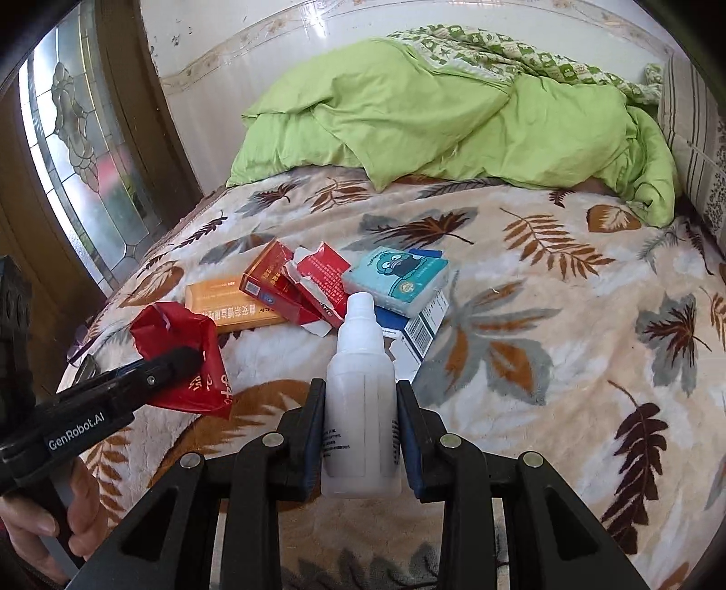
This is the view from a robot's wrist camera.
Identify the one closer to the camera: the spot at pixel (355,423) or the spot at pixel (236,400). the spot at pixel (355,423)
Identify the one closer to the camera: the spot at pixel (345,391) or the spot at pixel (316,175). the spot at pixel (345,391)
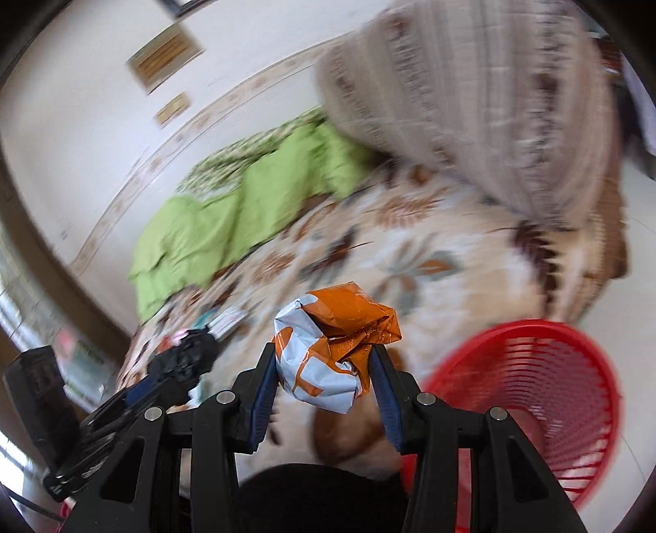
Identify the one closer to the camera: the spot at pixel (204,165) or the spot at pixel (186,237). the spot at pixel (186,237)
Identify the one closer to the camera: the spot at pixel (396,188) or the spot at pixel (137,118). the spot at pixel (396,188)
